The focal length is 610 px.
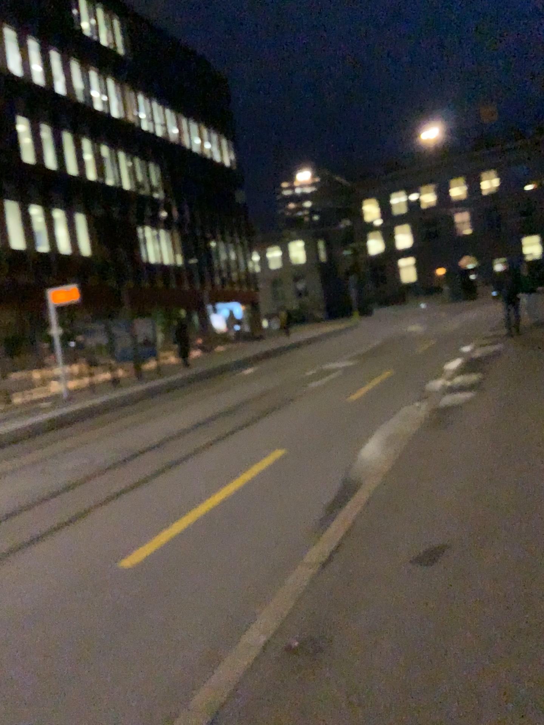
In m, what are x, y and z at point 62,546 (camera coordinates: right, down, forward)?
(-1.62, 1.50, 4.77)

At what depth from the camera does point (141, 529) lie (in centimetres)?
491

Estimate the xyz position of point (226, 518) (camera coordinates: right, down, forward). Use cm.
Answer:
(-35, 131, 490)

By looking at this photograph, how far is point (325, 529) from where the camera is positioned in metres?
4.18

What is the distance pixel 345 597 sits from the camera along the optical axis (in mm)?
3113

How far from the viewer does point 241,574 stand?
3.83 m

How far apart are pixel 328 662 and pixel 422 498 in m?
2.02

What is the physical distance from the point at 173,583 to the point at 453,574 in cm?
173

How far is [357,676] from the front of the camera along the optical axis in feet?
8.01

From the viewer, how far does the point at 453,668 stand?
2.40 metres

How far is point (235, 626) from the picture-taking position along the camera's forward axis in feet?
10.6

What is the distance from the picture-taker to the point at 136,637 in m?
3.26

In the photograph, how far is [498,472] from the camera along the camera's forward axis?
4609mm

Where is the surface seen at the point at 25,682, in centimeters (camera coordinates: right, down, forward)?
(-119, 159, 296)
